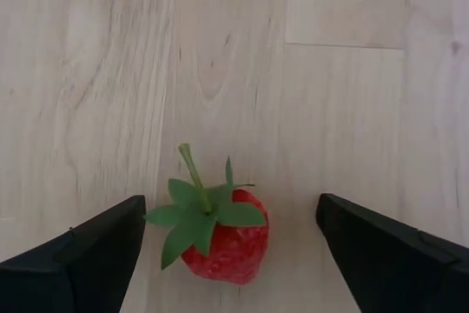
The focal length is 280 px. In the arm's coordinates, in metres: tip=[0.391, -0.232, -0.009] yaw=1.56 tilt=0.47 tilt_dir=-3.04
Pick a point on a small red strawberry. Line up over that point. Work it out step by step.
Small red strawberry: pixel (220, 230)
Where the gripper would land: (232, 205)
Error right in the picture ≈ -0.005 m
Error up in the picture ≈ -0.005 m
Picture right, in the arm's axes = (cos(yaw), sin(yaw)) = (cos(1.56), sin(1.56)) = (0.011, 1.000)
Picture up, in the arm's axes = (-sin(yaw), cos(yaw)) = (-1.000, 0.011)
Move = error right × picture right + error up × picture up = -0.005 × (0.011, 1.000) + (-0.005) × (-1.000, 0.011) = (0.005, -0.005) m
Target = tip + move = (0.391, -0.232) + (0.005, -0.005) = (0.396, -0.237) m
Distance to move = √(0.005² + (-0.005)²) = 0.007 m
Lined up to begin with (within 0.02 m)? 0.007 < 0.02, so yes
